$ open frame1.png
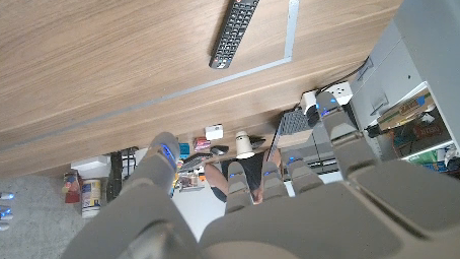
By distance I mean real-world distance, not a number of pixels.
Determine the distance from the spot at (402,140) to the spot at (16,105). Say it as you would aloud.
Two thousand six hundred thirty-two millimetres.
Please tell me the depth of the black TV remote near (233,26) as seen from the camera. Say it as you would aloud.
Four hundred seventeen millimetres.
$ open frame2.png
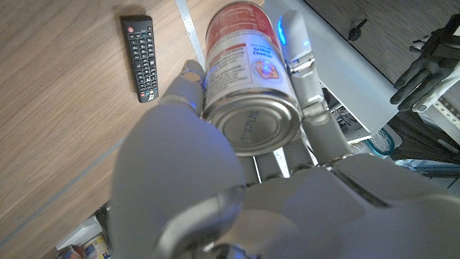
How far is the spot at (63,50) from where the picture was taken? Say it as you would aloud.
Two hundred twenty-five millimetres.
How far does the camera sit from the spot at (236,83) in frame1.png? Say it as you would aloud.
Six hundred twenty-six millimetres.
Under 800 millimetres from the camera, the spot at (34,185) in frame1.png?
No.
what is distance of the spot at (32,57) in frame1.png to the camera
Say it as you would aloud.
Three hundred ninety-six millimetres.
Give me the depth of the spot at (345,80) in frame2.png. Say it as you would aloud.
One thousand four hundred twenty-nine millimetres.
